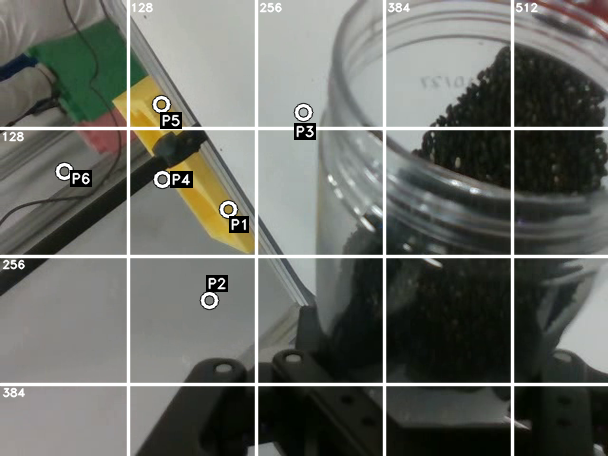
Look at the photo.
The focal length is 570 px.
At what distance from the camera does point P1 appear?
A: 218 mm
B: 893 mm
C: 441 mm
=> B
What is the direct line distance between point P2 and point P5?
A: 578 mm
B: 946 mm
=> A
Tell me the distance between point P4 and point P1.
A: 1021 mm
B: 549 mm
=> A
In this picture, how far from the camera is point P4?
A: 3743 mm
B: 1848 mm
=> B
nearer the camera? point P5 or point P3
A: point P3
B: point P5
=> A
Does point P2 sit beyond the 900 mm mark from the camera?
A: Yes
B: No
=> A
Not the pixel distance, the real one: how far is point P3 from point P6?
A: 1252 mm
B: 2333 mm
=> B
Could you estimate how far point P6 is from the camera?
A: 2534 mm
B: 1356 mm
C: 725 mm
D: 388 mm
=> A
